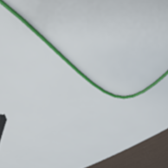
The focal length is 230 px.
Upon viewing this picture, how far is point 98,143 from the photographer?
0.279 meters

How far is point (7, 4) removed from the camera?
14.8 centimetres

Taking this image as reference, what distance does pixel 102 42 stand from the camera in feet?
0.563

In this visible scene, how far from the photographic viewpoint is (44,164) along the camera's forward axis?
0.329 metres

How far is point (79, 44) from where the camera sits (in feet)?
0.571

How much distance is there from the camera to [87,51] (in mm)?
179

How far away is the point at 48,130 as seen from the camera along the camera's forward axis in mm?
260

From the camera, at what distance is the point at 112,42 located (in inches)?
6.75

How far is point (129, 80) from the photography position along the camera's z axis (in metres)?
0.201
